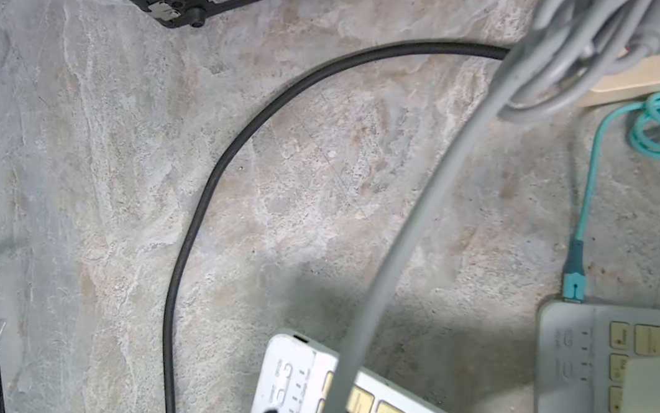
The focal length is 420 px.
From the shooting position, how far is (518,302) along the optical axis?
0.266m

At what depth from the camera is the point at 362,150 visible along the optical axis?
29.0 centimetres

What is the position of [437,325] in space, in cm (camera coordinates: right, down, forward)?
(6.8, 7.1, 27.6)

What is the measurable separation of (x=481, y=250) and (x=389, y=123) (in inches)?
3.83

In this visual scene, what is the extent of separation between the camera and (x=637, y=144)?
24.9cm

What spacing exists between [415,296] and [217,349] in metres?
0.148

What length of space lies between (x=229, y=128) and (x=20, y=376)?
0.273 metres

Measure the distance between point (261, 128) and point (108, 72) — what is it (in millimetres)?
150

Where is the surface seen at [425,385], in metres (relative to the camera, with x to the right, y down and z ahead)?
(0.060, 0.107, 0.276)

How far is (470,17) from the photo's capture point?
0.277 meters

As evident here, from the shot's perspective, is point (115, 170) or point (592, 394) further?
point (115, 170)

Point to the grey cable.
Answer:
(403, 235)

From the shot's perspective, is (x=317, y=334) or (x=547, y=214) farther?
(x=317, y=334)

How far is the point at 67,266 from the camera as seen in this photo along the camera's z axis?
343 millimetres

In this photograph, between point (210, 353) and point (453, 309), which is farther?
point (210, 353)

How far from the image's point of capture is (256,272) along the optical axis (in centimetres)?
30.5

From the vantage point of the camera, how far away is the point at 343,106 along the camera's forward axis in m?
0.294

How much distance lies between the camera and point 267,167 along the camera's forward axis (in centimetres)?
30.6
